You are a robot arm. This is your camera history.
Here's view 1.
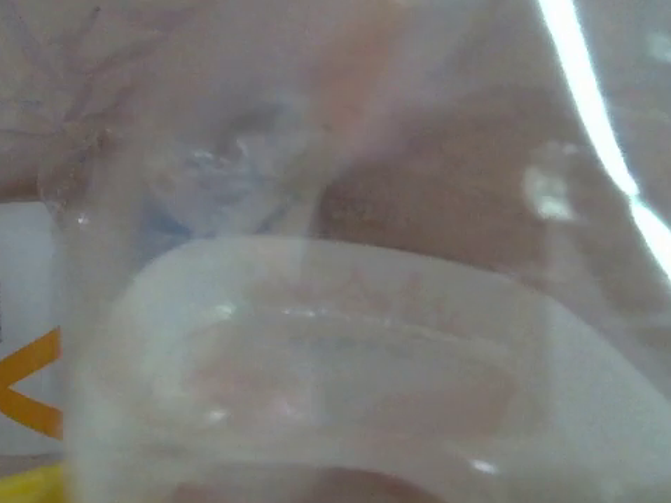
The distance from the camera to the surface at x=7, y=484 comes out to 8 cm.
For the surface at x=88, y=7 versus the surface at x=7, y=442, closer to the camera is the surface at x=7, y=442.
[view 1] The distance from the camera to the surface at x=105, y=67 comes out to 29 cm.
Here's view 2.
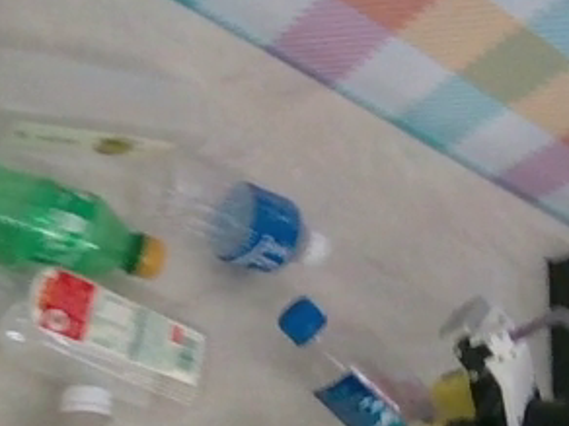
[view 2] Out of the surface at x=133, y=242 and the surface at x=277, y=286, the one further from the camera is the surface at x=277, y=286.
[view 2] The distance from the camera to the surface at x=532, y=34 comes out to 77 cm.
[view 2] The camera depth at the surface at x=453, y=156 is 94 cm.
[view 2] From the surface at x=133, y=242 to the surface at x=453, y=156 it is 52 cm.
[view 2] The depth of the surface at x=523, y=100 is 85 cm.
